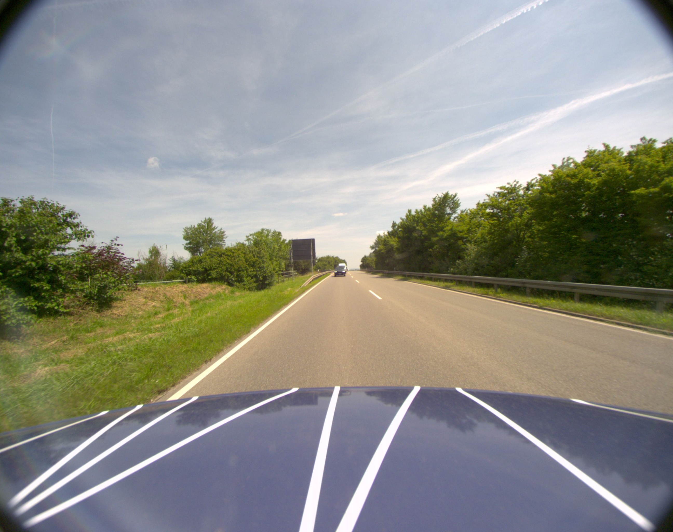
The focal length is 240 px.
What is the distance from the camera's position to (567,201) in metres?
9.88

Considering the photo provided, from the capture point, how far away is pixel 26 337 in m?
5.32

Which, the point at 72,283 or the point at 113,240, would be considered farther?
the point at 113,240

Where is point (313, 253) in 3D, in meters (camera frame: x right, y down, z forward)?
(-3.55, -2.22, 33.81)

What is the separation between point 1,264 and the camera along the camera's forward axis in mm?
4967

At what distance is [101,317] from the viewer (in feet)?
23.9

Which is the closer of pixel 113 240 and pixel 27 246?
pixel 27 246

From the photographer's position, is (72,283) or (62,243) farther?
(72,283)

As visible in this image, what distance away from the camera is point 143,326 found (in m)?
7.23

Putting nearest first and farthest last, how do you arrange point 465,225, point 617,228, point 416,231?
1. point 617,228
2. point 465,225
3. point 416,231

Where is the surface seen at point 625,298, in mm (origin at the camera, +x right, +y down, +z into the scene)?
(7820, 796, 6423)

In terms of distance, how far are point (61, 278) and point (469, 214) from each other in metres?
27.4

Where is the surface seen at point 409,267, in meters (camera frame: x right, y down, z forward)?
(10.17, -0.14, 33.45)

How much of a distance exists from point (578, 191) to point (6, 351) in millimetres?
17929

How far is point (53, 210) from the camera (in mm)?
6742

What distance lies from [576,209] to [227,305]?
15656mm

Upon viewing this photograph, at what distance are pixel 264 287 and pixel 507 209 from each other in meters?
18.6

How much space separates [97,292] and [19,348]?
2.66m

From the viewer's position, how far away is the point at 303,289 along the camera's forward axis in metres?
16.5

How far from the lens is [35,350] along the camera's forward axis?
5.12 metres

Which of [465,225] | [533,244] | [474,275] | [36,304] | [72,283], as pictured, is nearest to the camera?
[36,304]

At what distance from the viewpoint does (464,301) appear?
10.2m

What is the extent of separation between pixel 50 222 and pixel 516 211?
820 inches
